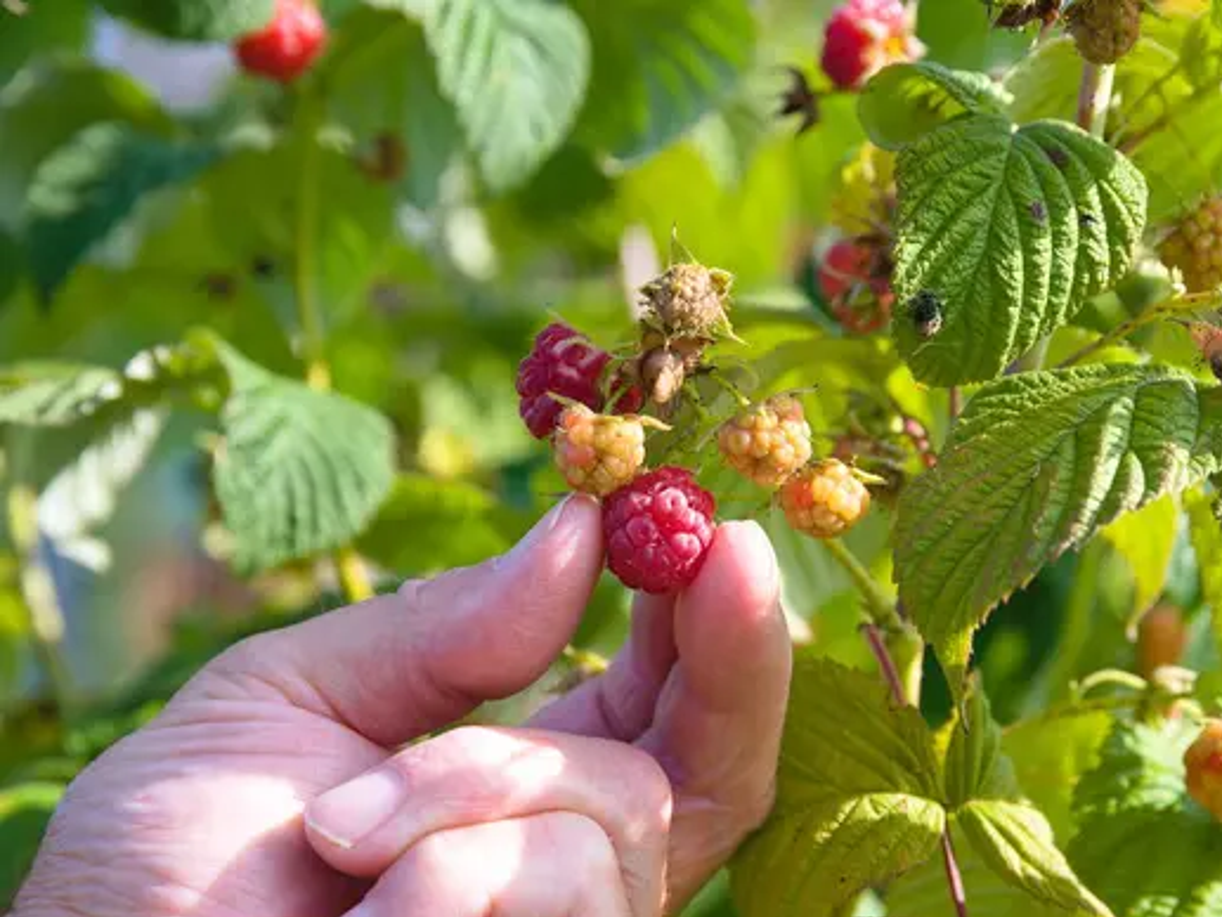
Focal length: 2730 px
Input: Give me the depth of the ripe red raspberry near (658, 530). Roughly is fine.
Output: 17 inches.
Input: Less than 31 inches from the camera: is that where the green leaf near (1050, 483) is? Answer yes or no.
Output: Yes.
Input: please estimate depth for pixel (882, 705)
Roughly is fine.
Output: 19 inches.
